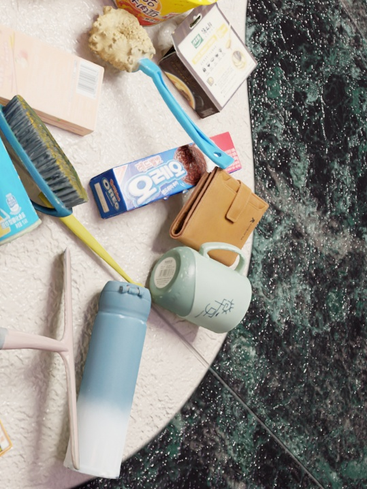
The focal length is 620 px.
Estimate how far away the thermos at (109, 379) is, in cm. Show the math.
Opposite edges: (125, 282), (89, 474)
True size across the view ≈ 22.6 cm
Size in pixels = √((125 − 89)² + (474 − 282)²) = 195 px
Distance = focal length × true size ÷ size in pixels = 620 × 22.6 ÷ 195 = 71.9 cm
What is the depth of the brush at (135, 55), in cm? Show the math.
Opposite edges: (90, 28), (233, 159)
True size across the view ≈ 24.0 cm
Size in pixels = √((233 − 90)² + (159 − 28)²) = 194 px
Distance = focal length × true size ÷ size in pixels = 620 × 24.0 ÷ 194 = 76.7 cm
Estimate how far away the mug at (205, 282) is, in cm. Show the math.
Opposite edges: (148, 287), (251, 287)
True size across the view ≈ 13.0 cm
Size in pixels = 251 − 148 = 103 px
Distance = focal length × true size ÷ size in pixels = 620 × 13.0 ÷ 103 = 78.3 cm
